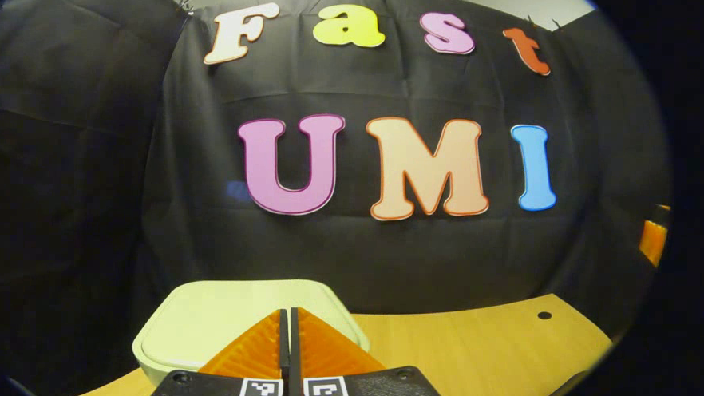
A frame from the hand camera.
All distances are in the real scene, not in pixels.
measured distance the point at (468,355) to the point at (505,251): 14.2 inches
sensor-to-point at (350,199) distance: 26.5 inches
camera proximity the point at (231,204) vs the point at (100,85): the point at (100,85)
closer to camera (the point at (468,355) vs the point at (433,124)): the point at (468,355)
